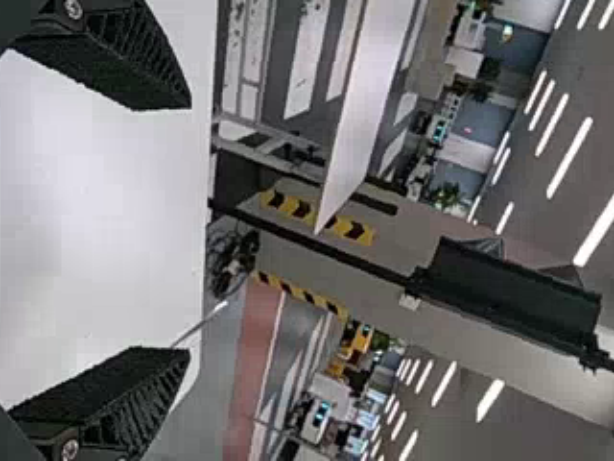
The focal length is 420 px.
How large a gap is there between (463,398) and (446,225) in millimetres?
4421

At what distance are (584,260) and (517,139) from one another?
8.244 m

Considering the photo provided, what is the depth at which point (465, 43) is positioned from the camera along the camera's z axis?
329.17 inches

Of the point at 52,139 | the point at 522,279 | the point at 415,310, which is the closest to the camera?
the point at 52,139

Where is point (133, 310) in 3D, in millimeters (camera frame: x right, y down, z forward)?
(-244, 113, 614)

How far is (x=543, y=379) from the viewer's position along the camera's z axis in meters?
2.561

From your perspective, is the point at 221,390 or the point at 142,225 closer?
the point at 142,225

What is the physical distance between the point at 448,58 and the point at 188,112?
10372 millimetres

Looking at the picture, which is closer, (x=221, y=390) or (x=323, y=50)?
(x=323, y=50)

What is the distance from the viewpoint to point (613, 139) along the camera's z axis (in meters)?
4.399

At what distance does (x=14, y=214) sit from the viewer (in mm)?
392

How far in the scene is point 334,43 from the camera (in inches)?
115.97

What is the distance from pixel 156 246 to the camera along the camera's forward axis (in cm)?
60.4

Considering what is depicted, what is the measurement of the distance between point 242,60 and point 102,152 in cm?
149.7

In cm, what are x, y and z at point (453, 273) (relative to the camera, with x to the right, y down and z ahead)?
(64.5, 19.0, 177.5)

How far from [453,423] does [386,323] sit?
169.18 inches

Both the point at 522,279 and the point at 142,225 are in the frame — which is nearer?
the point at 142,225

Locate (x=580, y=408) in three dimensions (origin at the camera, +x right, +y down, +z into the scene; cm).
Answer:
(177.4, 115.7, 253.3)

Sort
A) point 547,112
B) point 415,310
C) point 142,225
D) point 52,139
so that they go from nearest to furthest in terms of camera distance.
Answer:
point 52,139
point 142,225
point 415,310
point 547,112

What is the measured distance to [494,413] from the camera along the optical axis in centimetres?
476.9

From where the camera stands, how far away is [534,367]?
256.1 cm

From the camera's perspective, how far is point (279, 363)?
5.527 meters

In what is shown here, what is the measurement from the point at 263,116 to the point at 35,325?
2134 mm
